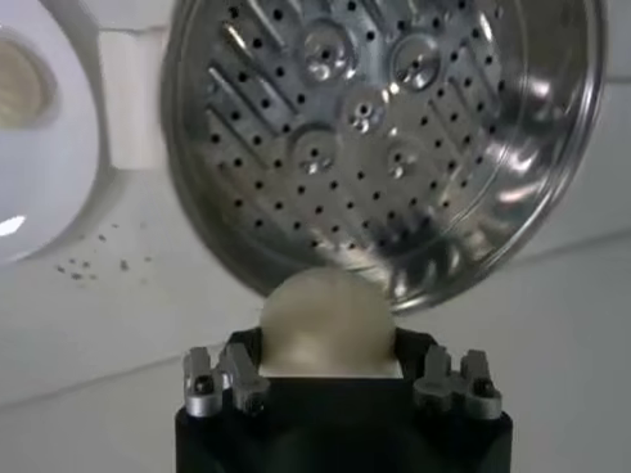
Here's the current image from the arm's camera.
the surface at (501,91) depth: 349 mm
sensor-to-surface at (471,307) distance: 567 mm
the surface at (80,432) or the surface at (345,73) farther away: The surface at (80,432)
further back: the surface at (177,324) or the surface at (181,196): The surface at (177,324)
